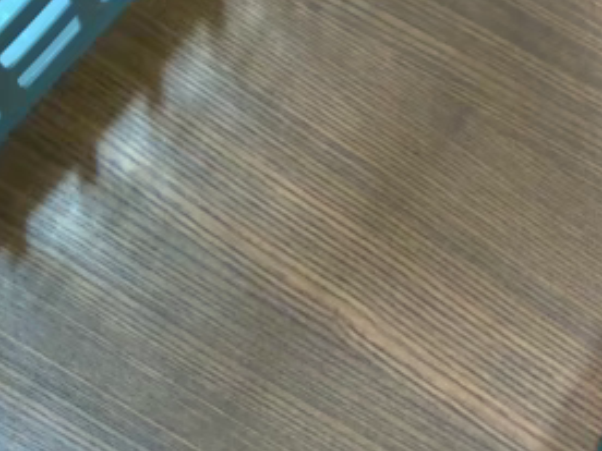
What distance is there between the point at (x=520, y=319) and the point at (x=441, y=149)?
(A) 1.3 inches (B) 2.7 inches (C) 0.9 inches (D) 1.9 inches
(B) 2.7 inches
Looking at this photo, what's the depth of the point at (x=446, y=240)?
(A) 2.9 inches (B) 6.8 inches (C) 10.4 inches (D) 4.4 inches
(C) 10.4 inches
distance from camera to the point at (x=520, y=319)?
(A) 5.0 inches (B) 10.3 inches
(B) 10.3 inches
please estimate depth for the point at (x=269, y=25)
(A) 10.7 inches (B) 5.9 inches
(A) 10.7 inches
Where along the depth axis is the point at (x=114, y=314), counting from the camera?
(A) 37.0 inches (B) 71.4 inches (C) 19.2 inches (D) 10.0 inches
(D) 10.0 inches
